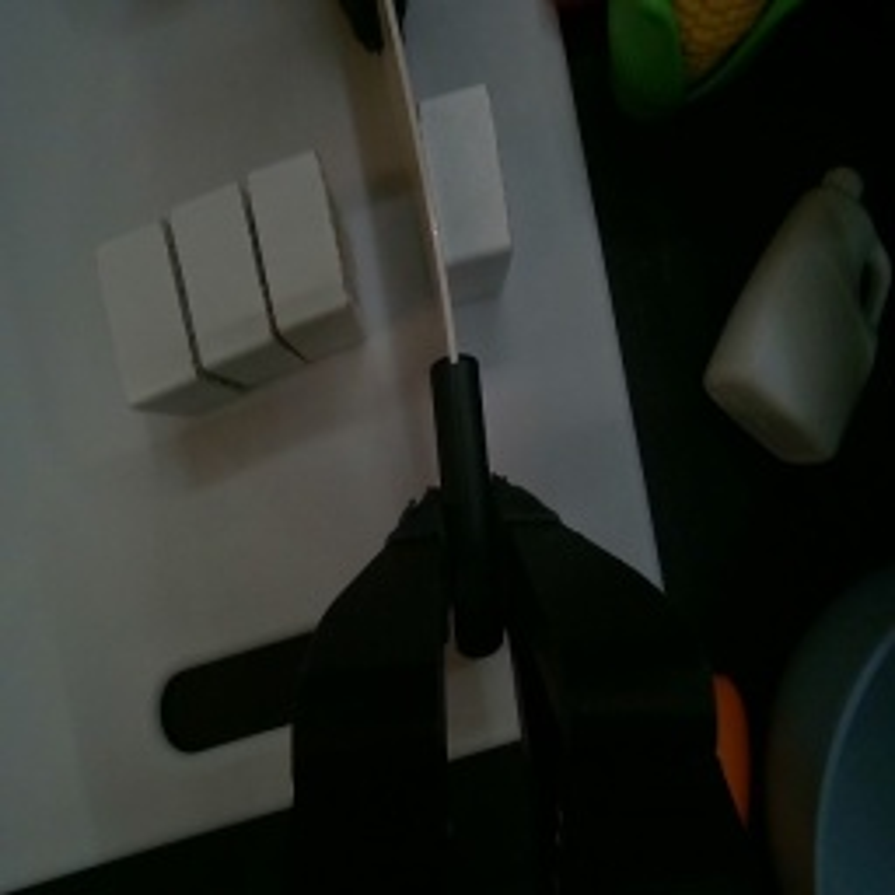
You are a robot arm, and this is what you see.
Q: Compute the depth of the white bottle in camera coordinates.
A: It's roughly 169 millimetres from the lens.
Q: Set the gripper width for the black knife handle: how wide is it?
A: It measures about 11 millimetres.
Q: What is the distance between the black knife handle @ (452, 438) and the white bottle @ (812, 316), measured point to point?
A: It comes to 125 millimetres.
